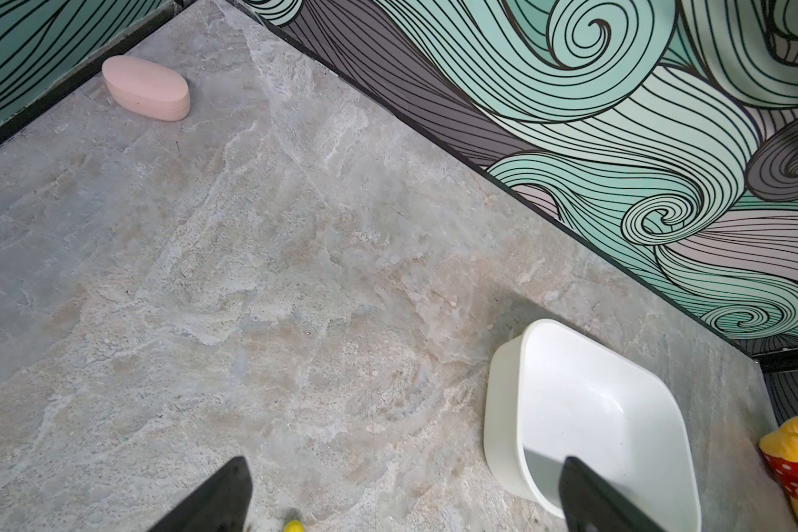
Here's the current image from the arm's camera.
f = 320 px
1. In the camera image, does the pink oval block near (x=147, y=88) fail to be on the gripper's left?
no
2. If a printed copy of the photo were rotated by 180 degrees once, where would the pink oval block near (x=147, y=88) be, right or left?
right
